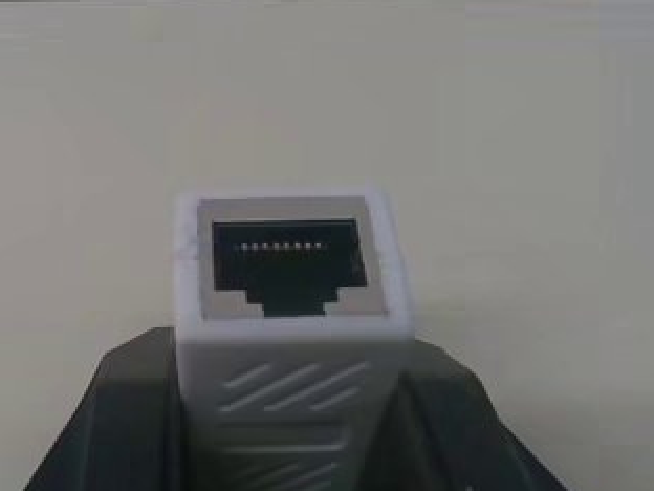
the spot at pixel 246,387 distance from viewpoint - 3 inches
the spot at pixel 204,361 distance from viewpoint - 3 inches
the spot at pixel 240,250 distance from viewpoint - 3 inches
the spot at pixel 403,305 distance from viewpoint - 3 inches
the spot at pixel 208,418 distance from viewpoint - 3 inches
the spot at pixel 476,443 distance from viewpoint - 3 inches
